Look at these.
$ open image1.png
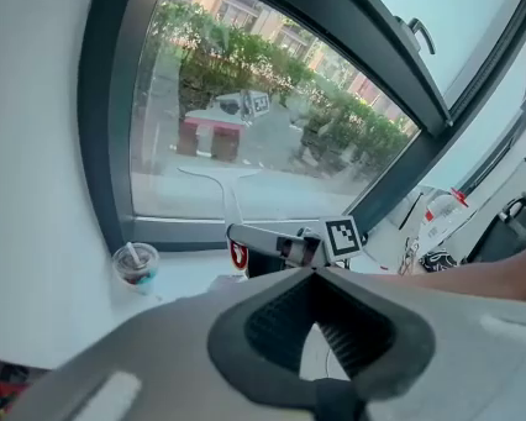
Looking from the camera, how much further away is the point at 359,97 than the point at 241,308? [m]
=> 0.326 m
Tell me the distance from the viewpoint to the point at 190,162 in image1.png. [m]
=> 0.461 m
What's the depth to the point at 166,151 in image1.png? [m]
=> 0.420 m
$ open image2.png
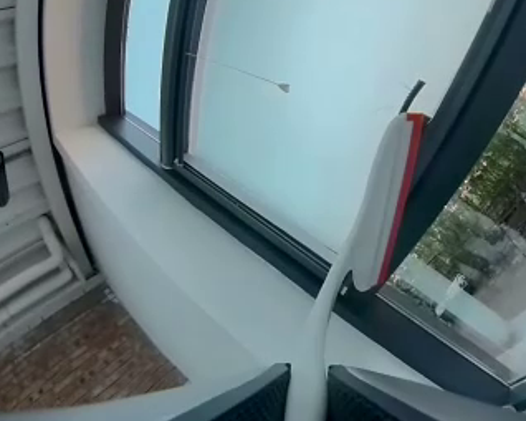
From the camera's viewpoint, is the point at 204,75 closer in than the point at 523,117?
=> No
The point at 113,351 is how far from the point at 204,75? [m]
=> 1.753 m
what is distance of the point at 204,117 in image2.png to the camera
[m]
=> 0.922 m
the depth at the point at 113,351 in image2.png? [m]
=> 1.487 m
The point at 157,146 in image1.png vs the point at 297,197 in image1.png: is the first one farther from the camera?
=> No
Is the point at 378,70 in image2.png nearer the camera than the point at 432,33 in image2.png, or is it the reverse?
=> The point at 432,33 in image2.png
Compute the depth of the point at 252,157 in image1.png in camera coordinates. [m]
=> 0.501 m
